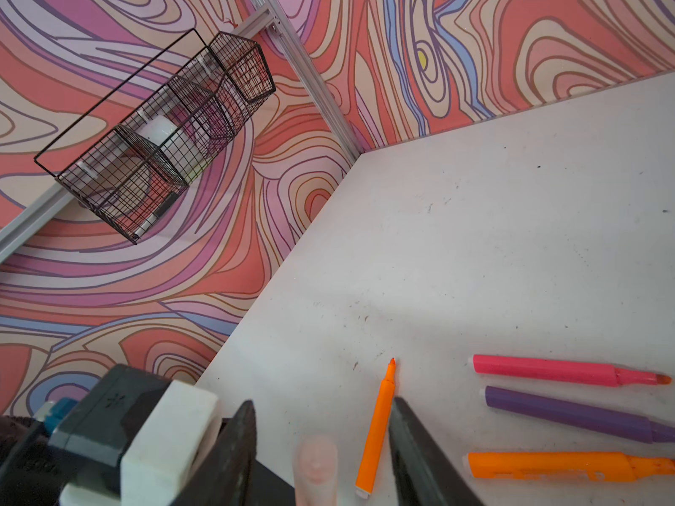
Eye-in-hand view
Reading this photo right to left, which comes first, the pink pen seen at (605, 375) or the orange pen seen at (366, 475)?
the pink pen

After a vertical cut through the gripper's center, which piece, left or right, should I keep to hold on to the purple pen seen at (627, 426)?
right

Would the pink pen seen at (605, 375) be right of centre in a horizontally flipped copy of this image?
no

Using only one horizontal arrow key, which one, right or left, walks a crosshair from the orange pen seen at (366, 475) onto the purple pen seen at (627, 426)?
right

